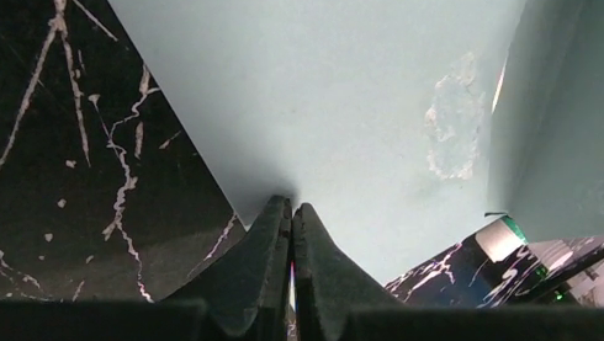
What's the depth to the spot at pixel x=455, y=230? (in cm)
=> 23.9 cm or so.
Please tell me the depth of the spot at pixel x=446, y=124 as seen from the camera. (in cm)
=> That's 16.1 cm.
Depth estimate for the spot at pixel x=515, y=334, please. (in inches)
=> Around 1.3 in.
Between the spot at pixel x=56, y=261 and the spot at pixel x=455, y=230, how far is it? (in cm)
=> Around 17.2 cm, point to point.
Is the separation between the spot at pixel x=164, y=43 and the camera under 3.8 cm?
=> no
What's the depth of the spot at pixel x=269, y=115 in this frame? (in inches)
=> Around 4.6 in.
